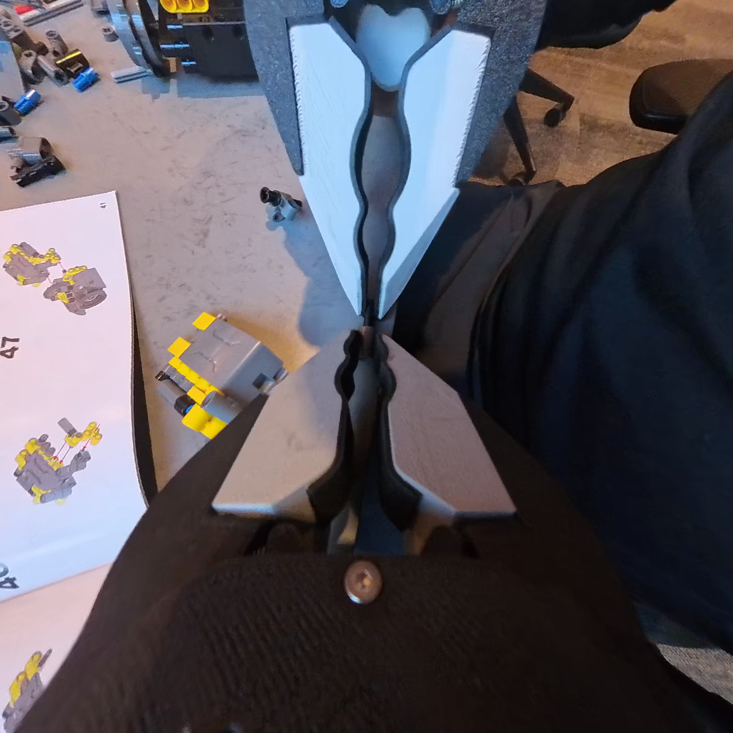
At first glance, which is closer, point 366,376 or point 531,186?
point 366,376

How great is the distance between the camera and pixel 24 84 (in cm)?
17.9

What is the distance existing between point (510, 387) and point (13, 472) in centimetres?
25.6

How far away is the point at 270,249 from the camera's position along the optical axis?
0.543 ft

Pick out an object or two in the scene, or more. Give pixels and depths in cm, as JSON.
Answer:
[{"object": "grey-and-yellow brick assembly", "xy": [216, 380], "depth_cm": 11.8}, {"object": "open white instruction booklet", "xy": [59, 357], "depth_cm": 13.6}, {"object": "grey mottled desk", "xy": [206, 159], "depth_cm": 18.0}]

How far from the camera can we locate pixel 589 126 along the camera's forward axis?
1187 millimetres

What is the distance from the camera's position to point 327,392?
0.316 ft

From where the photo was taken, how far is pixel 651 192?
147mm

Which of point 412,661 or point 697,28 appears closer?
point 412,661

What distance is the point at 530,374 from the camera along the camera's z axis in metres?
0.20

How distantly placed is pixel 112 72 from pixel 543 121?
148.9 centimetres

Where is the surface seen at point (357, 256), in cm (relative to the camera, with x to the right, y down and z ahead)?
(-0.4, -4.7, 13.2)

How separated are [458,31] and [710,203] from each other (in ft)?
0.41

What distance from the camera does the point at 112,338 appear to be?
0.461ft

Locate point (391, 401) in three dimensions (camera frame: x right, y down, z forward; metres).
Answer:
(0.008, 0.011, 0.094)

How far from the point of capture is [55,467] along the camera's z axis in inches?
4.56

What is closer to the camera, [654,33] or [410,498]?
[410,498]

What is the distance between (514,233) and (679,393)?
19.3cm
